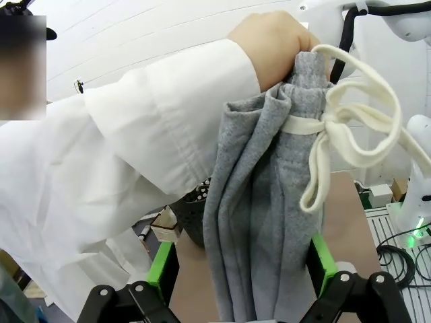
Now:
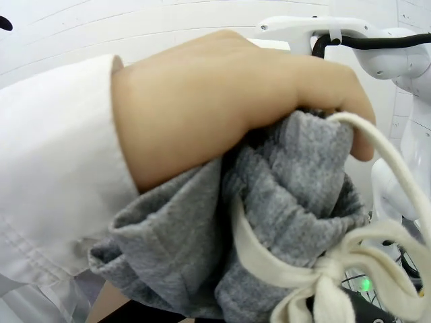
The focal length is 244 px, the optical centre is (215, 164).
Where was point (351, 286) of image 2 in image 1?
[397, 243]
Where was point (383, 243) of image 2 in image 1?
[422, 198]
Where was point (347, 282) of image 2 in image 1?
[393, 240]
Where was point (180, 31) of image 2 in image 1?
[209, 16]
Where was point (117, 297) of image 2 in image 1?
[183, 265]
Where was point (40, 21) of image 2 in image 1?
[69, 30]
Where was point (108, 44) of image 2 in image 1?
[142, 40]
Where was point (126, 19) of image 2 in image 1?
[155, 13]
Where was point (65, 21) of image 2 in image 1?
[95, 25]
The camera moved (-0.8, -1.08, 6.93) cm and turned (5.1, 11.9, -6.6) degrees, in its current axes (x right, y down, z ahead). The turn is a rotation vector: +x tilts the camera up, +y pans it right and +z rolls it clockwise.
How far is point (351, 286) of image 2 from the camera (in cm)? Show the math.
Match in image 1: (397, 243)
Lens distortion: too large to triangulate
Depth by eye ≈ 64.9 cm
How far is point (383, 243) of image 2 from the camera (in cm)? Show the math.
Match in image 1: (422, 198)
Lens distortion: too large to triangulate
Depth by eye ≈ 60.9 cm
